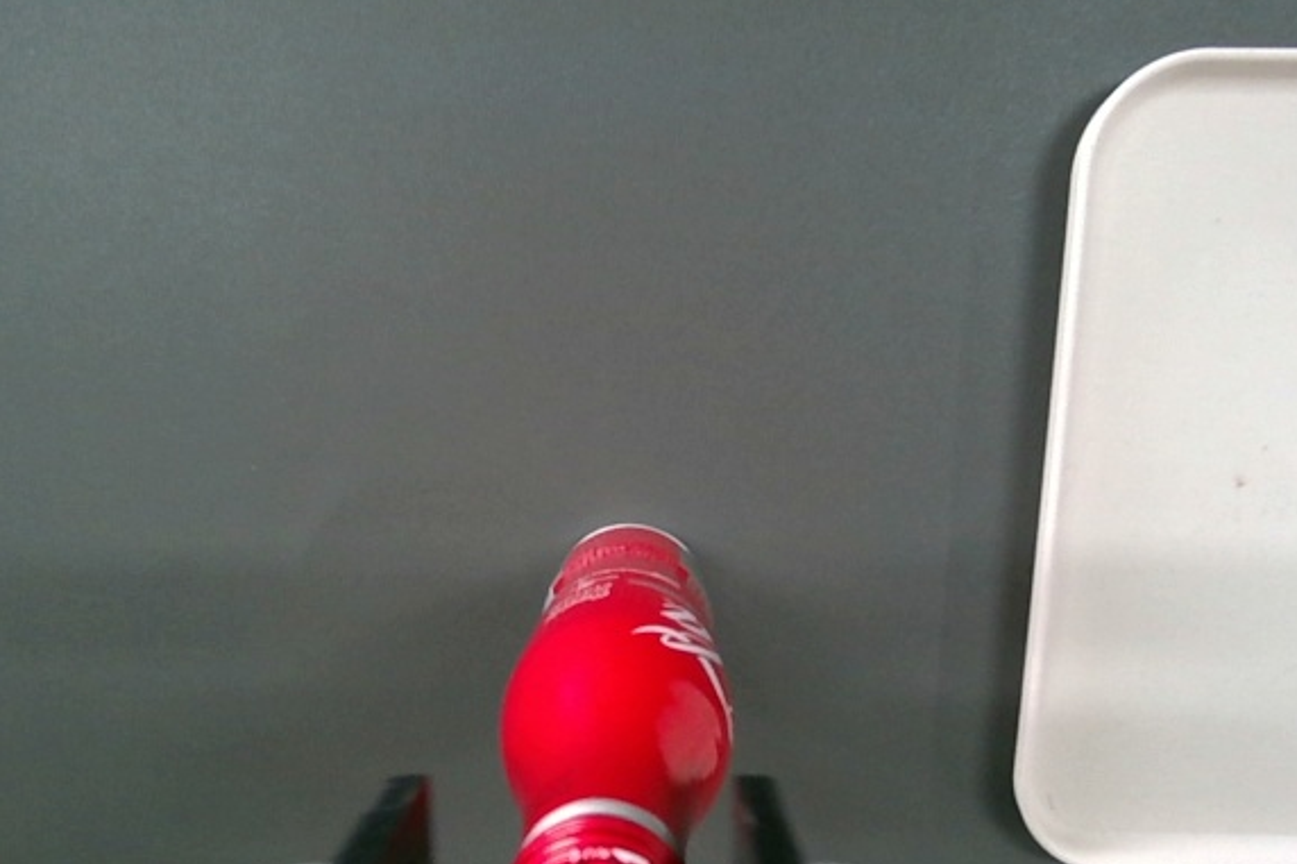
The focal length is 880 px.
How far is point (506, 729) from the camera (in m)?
0.171
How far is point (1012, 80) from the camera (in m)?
0.262
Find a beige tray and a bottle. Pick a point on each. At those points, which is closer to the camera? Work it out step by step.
Beige tray: pixel (1205, 468), depth ≈ 28.2 cm
Bottle: pixel (615, 720), depth ≈ 15.4 cm
Depths: 15.4 < 28.2
Answer: bottle
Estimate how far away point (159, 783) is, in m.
0.302
